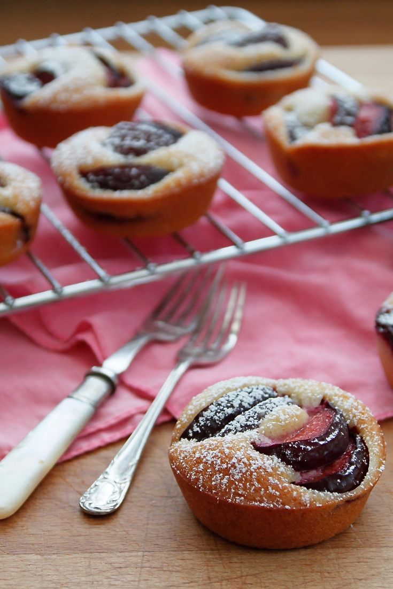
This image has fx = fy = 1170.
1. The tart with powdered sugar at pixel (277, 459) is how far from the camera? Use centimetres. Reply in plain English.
The z-distance from the camera to the tart with powdered sugar at pixel (277, 459) is 40.0 centimetres.
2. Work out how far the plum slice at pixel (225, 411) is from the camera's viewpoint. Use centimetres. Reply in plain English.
Looking through the camera, the plum slice at pixel (225, 411) is about 42.0 centimetres away.
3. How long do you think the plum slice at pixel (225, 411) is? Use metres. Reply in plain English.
In real life, the plum slice at pixel (225, 411) is about 0.037 metres long.
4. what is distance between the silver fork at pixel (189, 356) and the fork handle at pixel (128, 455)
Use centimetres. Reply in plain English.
The vector from the silver fork at pixel (189, 356) to the fork handle at pixel (128, 455) has a length of 6.7 centimetres.
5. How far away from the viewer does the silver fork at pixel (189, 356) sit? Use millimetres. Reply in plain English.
The silver fork at pixel (189, 356) sits 488 millimetres from the camera.
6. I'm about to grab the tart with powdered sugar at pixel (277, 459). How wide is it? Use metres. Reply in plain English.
The tart with powdered sugar at pixel (277, 459) has a width of 0.074 metres.
